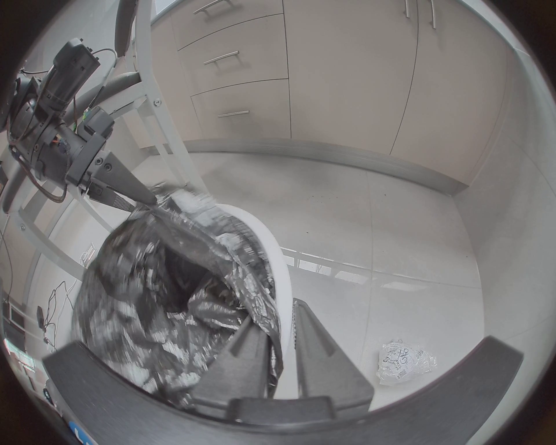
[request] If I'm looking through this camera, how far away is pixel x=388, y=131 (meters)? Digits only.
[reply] 0.380
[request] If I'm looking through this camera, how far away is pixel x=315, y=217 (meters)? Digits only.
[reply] 0.443
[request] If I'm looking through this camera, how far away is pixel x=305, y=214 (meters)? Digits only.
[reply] 0.452
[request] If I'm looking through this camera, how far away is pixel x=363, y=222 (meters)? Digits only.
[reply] 0.416
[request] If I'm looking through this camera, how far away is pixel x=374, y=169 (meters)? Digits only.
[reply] 0.559
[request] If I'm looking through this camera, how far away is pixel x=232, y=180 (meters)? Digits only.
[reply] 0.593
